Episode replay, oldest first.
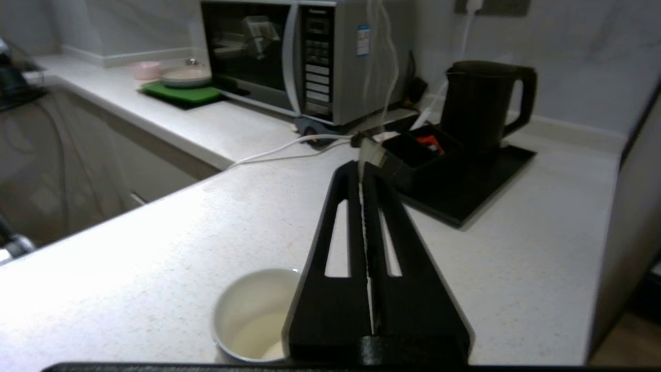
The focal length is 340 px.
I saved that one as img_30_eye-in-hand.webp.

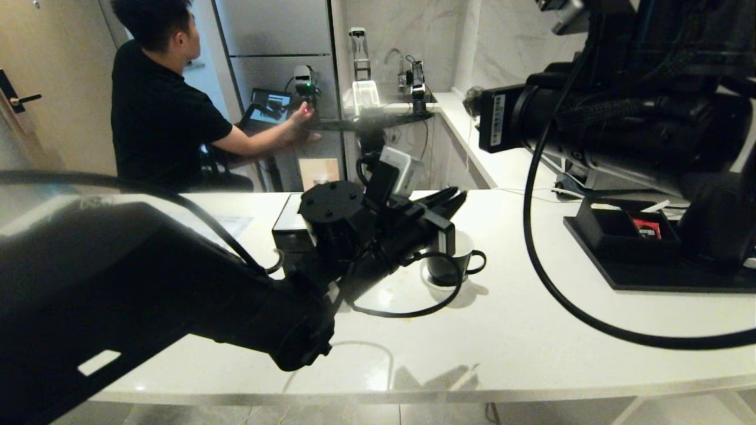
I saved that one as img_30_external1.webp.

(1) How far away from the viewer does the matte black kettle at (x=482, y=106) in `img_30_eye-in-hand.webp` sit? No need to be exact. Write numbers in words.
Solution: Twenty-four inches
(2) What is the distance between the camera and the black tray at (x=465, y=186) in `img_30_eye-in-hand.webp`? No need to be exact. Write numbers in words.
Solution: Twenty-three inches
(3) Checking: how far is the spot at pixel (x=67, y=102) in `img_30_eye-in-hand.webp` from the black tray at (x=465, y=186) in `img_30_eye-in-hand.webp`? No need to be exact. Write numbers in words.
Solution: Fifty-four inches
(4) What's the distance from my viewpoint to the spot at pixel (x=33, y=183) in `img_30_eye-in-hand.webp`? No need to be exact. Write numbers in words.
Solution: Forty-nine inches
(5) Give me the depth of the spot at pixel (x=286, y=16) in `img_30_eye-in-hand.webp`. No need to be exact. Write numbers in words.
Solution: Twenty-eight inches
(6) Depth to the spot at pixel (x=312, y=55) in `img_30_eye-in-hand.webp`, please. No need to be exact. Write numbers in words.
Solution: Twenty-eight inches
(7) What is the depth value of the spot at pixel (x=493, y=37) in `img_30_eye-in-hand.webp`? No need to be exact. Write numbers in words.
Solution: Thirty-one inches
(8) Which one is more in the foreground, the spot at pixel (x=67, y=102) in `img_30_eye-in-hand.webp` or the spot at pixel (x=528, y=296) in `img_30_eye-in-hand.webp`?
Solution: The spot at pixel (x=528, y=296) in `img_30_eye-in-hand.webp`
